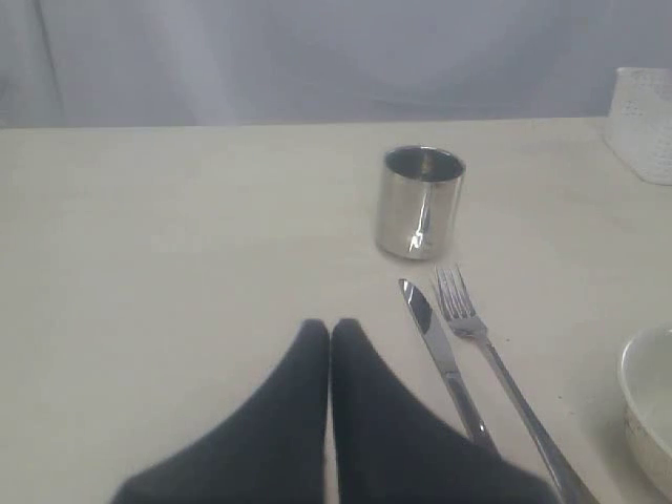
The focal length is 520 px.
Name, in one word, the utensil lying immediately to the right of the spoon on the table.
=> Fork (beside a knife, not a spoon)
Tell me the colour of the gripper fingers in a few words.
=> Black or dark grey
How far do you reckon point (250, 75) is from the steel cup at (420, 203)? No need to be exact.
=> roughly 47 cm
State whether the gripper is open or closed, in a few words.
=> Closed
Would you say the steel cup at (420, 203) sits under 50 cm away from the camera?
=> yes
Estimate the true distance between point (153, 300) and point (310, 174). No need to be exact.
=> roughly 24 cm
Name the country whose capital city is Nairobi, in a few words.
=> Kenya
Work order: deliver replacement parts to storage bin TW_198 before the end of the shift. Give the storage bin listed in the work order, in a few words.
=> TW_198
